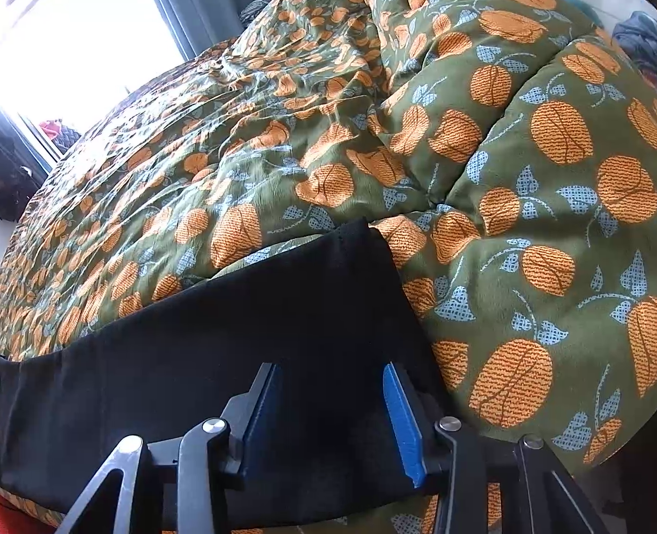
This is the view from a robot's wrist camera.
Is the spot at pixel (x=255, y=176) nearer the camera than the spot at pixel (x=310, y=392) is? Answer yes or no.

no

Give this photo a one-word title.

Bedding

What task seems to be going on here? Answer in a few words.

Handling or folding black fabric

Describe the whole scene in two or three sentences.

A piece of black fabric lies on a green quilt patterned with orange fruit-like shapes and pale blue leaves. Black gripper jaws, with blue on their inner sides, reach in from the bottom of the view over the fabric. Bright light comes in at the top left, beside a greyish-blue curtain.

